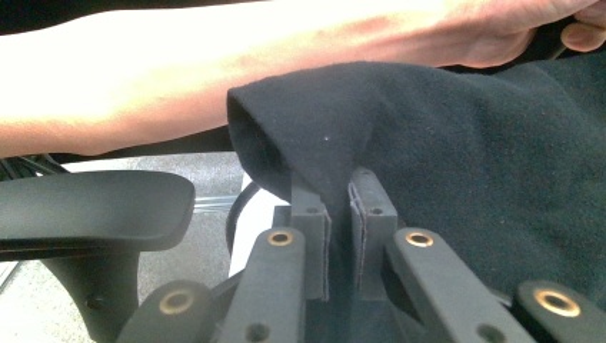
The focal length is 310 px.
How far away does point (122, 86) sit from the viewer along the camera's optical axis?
0.207 meters

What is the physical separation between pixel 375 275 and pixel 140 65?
201 millimetres

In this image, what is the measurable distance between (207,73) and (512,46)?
188 mm

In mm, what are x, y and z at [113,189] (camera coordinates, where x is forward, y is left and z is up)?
(291, 178, -18)

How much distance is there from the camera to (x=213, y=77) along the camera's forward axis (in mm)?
203

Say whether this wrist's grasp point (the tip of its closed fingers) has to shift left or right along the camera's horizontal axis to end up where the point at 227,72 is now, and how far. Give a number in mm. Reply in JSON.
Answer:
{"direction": "left", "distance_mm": 57}

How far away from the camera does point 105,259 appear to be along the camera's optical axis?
0.296m

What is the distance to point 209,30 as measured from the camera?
0.200 meters

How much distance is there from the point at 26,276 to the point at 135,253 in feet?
3.556

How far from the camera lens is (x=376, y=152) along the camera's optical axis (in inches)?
5.22

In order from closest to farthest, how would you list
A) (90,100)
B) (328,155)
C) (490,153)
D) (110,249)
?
1. (328,155)
2. (490,153)
3. (90,100)
4. (110,249)

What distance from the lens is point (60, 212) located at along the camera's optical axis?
0.871 ft

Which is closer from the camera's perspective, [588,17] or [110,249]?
[588,17]

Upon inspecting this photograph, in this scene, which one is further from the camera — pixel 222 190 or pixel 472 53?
pixel 222 190

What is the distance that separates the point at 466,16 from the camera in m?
0.176

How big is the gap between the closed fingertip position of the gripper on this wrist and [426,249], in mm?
50

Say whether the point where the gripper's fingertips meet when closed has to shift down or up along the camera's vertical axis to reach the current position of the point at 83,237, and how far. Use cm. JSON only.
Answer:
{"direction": "down", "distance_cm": 4.7}

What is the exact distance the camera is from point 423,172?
0.444 feet

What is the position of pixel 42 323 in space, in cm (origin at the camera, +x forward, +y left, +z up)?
(91.2, 76.9, -45.3)

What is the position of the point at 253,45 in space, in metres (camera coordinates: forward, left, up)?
(0.194, 0.030, 0.078)

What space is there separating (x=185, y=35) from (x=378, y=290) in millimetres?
196

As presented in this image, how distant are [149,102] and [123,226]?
0.113 metres

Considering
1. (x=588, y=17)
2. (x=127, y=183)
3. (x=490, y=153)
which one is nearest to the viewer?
(x=490, y=153)

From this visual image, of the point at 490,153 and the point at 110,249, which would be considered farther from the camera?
the point at 110,249

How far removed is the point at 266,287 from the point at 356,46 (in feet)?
0.559

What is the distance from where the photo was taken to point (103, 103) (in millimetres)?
210

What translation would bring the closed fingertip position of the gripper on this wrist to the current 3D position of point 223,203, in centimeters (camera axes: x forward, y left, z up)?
(120.1, 34.2, -13.4)
